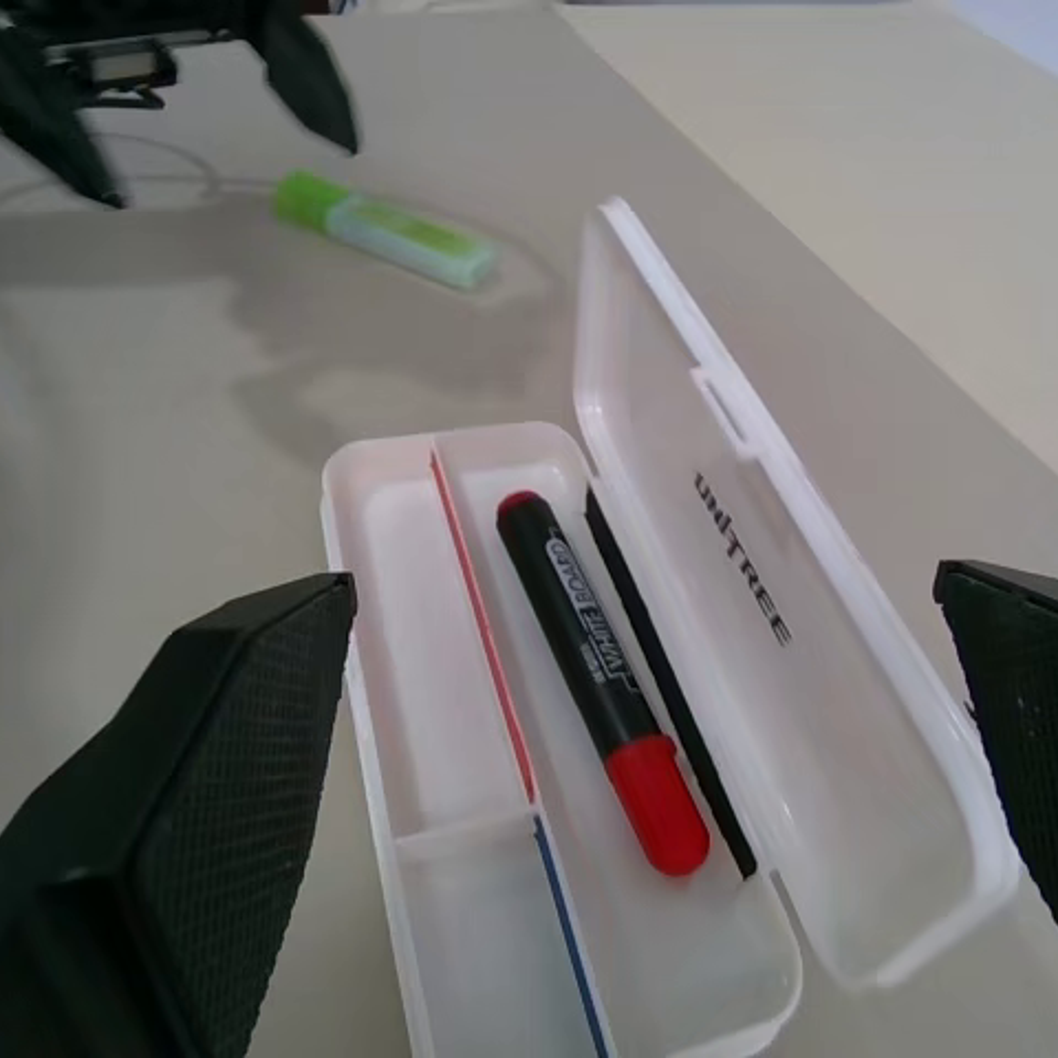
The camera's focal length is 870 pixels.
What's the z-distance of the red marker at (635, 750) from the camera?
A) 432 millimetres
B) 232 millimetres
B
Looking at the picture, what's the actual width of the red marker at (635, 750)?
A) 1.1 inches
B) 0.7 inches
B
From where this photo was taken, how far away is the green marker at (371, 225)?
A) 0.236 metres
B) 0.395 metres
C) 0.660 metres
B
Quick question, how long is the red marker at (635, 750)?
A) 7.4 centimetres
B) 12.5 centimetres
B
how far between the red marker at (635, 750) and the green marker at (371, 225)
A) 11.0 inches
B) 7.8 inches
A
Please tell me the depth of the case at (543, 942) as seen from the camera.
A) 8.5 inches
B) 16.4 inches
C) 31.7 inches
A
